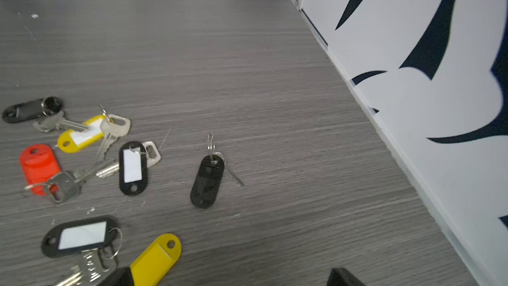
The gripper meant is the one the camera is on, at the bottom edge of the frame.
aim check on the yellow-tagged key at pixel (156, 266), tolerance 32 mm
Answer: No
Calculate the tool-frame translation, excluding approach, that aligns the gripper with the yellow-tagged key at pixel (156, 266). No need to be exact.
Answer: Left: 0.06 m, down: 0.04 m
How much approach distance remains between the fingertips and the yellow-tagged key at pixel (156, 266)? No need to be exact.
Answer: 0.04 m
